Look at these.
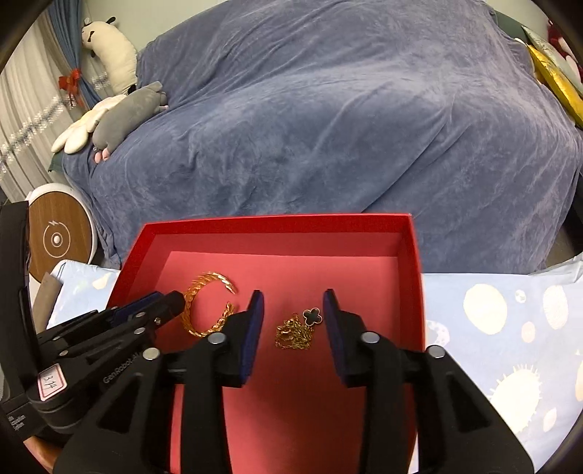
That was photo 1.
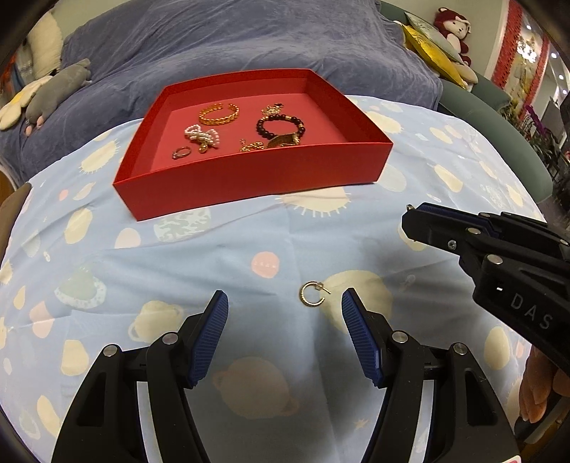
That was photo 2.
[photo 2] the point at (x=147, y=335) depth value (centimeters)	12
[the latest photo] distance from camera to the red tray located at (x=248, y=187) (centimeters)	18
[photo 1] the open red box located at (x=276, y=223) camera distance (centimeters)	17
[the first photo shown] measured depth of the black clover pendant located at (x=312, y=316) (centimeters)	15
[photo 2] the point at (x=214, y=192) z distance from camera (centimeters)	17
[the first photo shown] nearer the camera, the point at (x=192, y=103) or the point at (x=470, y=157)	point at (x=470, y=157)
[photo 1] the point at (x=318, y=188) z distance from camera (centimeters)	54
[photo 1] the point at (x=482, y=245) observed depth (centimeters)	49
